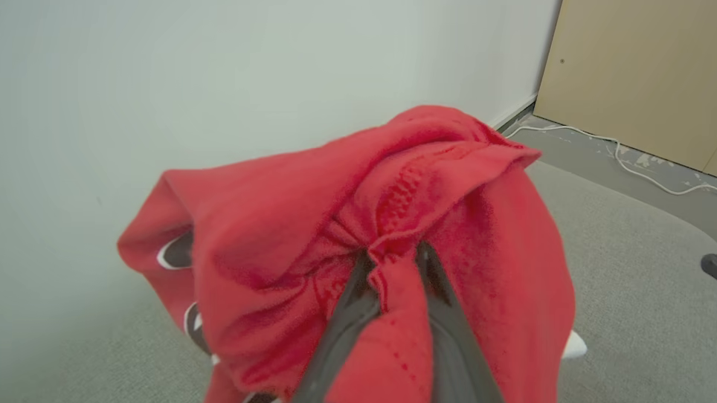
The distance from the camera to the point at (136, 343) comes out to 344 mm.
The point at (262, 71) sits 482 mm from the camera.
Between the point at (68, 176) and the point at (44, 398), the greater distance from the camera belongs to the point at (68, 176).
